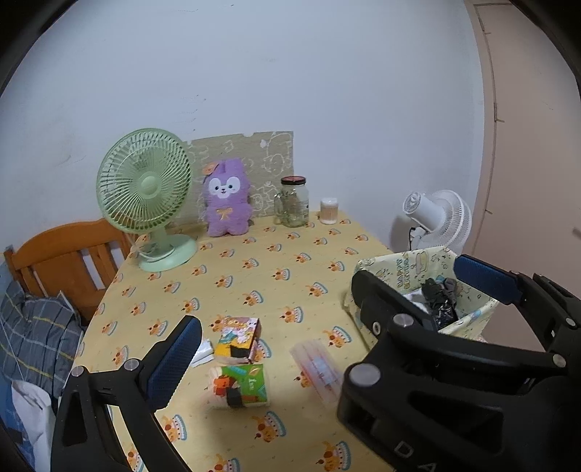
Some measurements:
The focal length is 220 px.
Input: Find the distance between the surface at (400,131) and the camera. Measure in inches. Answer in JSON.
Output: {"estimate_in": 27.4}
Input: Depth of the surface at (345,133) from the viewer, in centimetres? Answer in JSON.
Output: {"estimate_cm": 66.2}
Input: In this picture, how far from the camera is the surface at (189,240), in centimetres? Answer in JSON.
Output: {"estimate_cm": 55.7}
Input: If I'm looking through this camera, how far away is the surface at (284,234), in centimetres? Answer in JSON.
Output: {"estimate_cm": 61.6}
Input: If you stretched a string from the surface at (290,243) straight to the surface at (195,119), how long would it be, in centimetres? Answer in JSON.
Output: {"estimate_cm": 46.8}
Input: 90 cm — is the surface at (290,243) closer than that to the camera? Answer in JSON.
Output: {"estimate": true}
